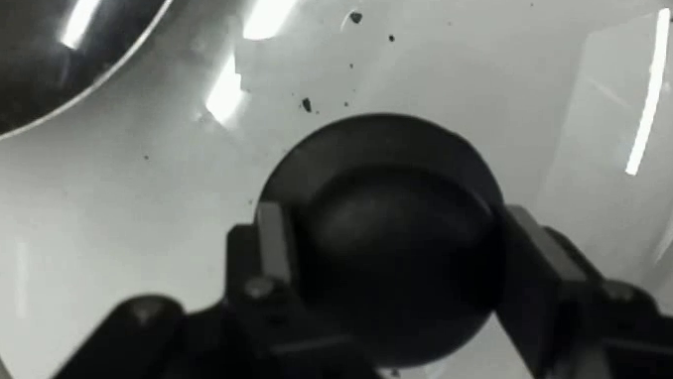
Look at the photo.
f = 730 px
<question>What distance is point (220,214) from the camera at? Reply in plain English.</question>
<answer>Along the camera's viewing axis, point (220,214) is 38.0cm out.</answer>
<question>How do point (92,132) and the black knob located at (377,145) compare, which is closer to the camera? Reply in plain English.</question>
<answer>Comparing how far point (92,132) and the black knob located at (377,145) are from the camera, the nearer is the black knob located at (377,145).</answer>
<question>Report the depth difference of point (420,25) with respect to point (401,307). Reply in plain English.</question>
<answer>Relative to point (401,307), point (420,25) is further back by 20.3cm.</answer>
